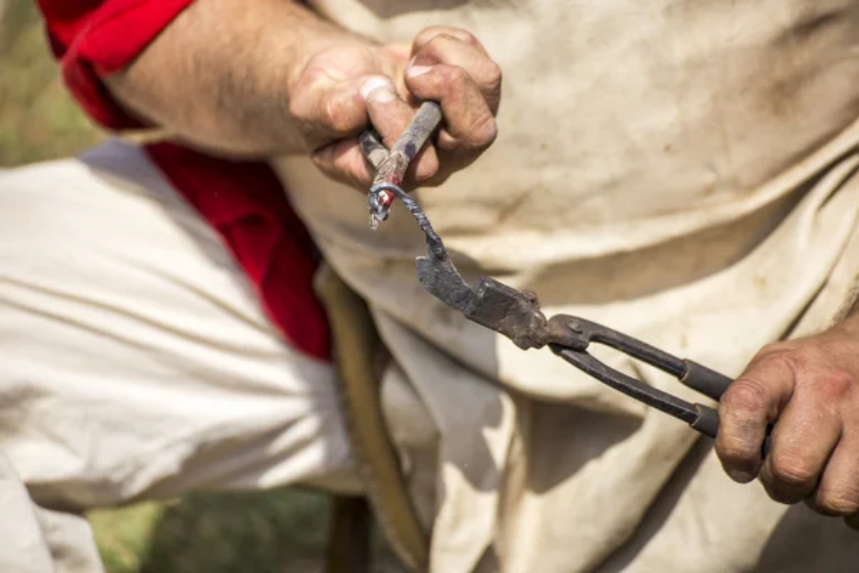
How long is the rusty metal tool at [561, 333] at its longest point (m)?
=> about 0.235 metres
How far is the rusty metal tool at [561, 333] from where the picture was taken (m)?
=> about 0.938 metres
